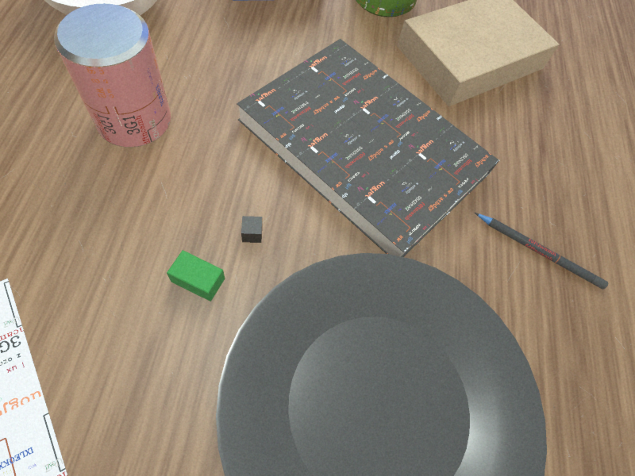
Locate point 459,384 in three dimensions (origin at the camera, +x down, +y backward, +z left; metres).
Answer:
(0.121, -0.379, -0.117)

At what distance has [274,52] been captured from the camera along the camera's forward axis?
0.54 meters

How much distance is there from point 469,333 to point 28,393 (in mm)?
353

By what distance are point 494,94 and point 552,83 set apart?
83 millimetres

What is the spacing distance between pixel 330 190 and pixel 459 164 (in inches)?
5.26

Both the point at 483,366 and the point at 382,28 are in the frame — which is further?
the point at 382,28

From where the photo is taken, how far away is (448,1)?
615mm

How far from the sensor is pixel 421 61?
534 millimetres

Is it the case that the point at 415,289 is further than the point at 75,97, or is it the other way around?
the point at 75,97

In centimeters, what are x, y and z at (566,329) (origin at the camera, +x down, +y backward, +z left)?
(8.3, -41.5, -22.5)

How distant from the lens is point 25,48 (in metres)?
0.50

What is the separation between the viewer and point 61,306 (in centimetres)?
37.9

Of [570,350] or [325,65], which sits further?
[325,65]

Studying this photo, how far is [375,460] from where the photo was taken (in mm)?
346

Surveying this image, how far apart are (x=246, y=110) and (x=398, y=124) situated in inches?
6.13

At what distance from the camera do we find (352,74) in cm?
50.0

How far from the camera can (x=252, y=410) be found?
345 mm
